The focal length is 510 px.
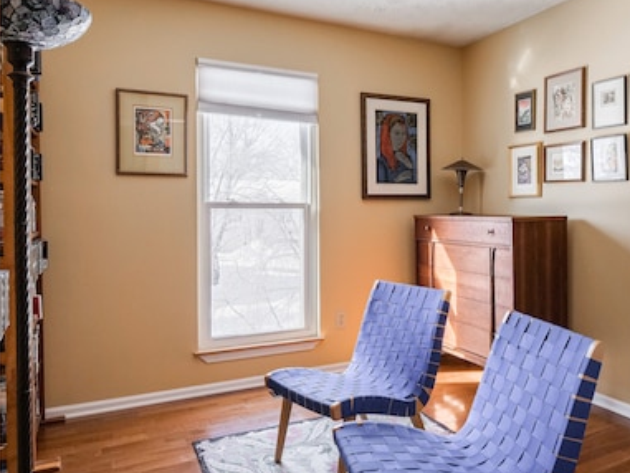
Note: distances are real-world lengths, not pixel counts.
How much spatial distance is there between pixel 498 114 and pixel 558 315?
5.18 ft

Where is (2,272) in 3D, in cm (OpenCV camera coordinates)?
(-89, 10, 162)

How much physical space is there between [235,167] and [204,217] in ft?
1.28

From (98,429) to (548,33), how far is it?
3.67m

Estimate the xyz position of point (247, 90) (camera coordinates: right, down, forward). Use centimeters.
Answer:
(-44, -99, 348)

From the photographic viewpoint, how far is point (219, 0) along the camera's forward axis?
336cm

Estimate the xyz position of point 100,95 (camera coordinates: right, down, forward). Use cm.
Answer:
(-125, -84, 320)

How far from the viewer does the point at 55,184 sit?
10.3 ft

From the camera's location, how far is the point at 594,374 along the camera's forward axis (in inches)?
54.9

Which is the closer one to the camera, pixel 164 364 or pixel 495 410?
pixel 495 410

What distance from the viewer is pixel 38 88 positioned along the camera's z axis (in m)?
3.07

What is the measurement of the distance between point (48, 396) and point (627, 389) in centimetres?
333

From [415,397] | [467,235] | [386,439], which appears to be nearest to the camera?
[386,439]

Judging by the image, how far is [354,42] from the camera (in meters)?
3.77

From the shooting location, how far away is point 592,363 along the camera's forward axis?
1392 mm

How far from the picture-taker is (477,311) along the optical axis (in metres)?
3.18

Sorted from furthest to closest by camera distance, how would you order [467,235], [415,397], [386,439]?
[467,235]
[415,397]
[386,439]

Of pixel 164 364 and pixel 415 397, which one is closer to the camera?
pixel 415 397

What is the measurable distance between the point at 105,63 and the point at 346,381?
233cm

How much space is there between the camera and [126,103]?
3239 mm

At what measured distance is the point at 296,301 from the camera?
371 cm

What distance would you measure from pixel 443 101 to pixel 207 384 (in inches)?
109

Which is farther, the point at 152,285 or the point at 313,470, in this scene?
the point at 152,285
